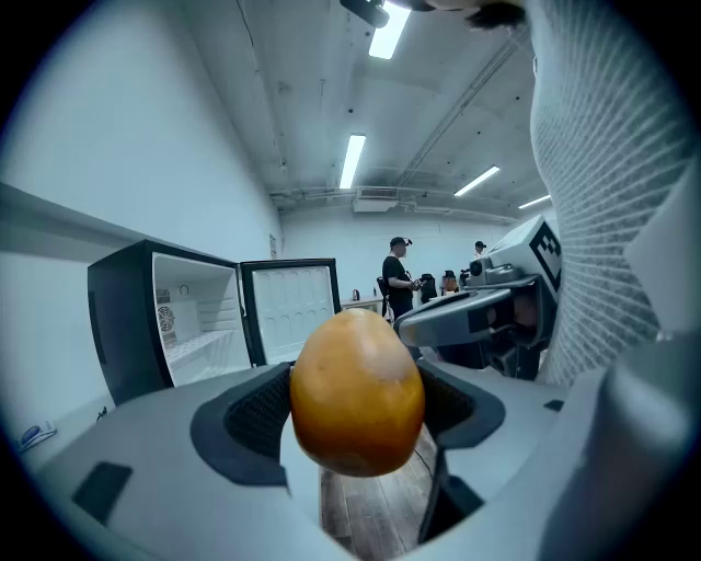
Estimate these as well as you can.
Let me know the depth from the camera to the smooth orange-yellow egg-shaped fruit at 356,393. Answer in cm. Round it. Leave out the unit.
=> 7
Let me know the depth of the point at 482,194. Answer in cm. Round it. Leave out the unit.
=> 396
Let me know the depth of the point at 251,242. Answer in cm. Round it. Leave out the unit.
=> 214
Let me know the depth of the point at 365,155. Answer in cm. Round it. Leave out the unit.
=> 264
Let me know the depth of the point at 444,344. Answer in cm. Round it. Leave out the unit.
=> 12
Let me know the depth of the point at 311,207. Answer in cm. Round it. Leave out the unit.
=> 413
